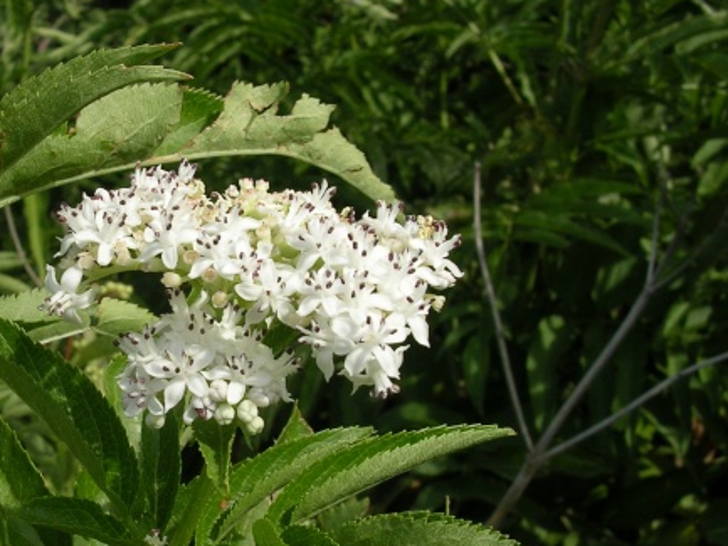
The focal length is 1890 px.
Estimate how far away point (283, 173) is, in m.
0.695
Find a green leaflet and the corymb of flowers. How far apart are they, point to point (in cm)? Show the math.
Green leaflet: pixel (187, 136), depth ≈ 35.4 cm
Corymb of flowers: pixel (251, 288), depth ≈ 33.0 cm
Difference in the image plane ≈ 3.1 cm
Depth difference = 35.4 - 33.0 = 2.4 cm
Distance = sqrt(difference in the image plane^2 + depth difference^2) = sqrt(3.1^2 + 2.4^2) = 3.9 cm
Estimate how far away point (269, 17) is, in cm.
66.6
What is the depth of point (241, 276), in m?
0.333
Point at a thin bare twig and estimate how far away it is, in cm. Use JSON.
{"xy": [495, 315], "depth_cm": 55.6}
